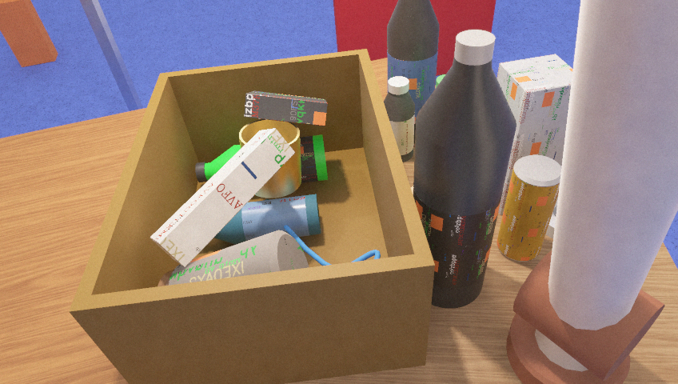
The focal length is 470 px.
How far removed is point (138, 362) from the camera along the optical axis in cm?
44.2

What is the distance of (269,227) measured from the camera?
611mm

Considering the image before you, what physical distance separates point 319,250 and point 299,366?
0.179 metres

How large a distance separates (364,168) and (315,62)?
179 mm

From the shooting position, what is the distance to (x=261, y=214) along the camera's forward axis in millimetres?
611

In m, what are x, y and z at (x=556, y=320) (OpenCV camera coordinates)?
(0.191, 0.113, 0.413)

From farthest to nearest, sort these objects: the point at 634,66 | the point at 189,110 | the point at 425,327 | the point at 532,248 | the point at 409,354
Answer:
the point at 189,110
the point at 532,248
the point at 409,354
the point at 425,327
the point at 634,66

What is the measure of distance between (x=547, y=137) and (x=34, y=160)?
83.8 centimetres

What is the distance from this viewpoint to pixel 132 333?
16.11 inches

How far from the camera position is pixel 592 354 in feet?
1.294

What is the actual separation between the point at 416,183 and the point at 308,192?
28.0cm

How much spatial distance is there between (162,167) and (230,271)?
0.717ft

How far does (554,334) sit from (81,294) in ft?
1.344

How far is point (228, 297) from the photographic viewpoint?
15.28 inches

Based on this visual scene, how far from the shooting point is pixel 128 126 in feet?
2.931

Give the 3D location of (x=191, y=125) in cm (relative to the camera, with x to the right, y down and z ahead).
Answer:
(-22.7, -10.3, 72.2)

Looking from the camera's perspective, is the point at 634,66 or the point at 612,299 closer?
the point at 634,66

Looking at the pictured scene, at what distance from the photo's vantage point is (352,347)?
462 mm

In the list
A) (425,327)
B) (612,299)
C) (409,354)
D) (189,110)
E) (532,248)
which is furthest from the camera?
(189,110)

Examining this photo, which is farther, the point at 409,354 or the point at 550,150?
the point at 550,150

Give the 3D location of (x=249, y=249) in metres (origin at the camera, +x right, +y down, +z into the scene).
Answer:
(-0.088, 0.056, 0.458)

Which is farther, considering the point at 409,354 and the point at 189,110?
the point at 189,110

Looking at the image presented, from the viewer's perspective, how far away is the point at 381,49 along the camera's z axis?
2334 mm
